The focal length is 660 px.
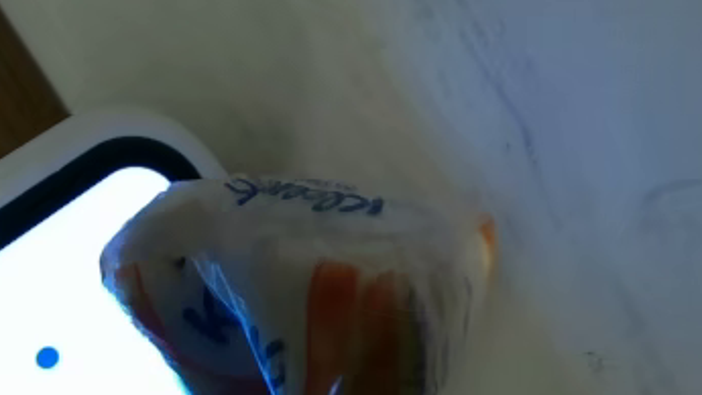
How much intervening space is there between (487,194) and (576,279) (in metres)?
0.031

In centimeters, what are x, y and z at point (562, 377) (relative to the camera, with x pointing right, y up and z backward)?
(5.9, -5.0, -18.4)

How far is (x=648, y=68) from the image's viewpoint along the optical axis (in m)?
0.136

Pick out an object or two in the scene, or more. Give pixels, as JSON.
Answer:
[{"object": "small crinkled packet", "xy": [302, 294]}]

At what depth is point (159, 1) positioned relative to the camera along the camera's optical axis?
188 millimetres

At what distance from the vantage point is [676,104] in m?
0.137

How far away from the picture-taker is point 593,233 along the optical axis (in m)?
0.159

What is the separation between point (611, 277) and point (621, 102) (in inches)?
1.77

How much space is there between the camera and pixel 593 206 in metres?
0.156

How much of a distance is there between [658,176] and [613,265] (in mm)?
26

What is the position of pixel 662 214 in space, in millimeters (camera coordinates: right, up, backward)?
(70, -4, -149)

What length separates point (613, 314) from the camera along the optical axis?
0.546 feet

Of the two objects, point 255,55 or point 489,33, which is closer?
point 489,33

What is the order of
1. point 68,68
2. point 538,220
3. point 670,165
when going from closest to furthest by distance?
1. point 670,165
2. point 538,220
3. point 68,68

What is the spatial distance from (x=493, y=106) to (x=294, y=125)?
0.192 ft

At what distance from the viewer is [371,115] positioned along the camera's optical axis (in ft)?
0.565

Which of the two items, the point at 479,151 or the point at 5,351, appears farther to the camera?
the point at 479,151

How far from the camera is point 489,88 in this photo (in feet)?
0.505
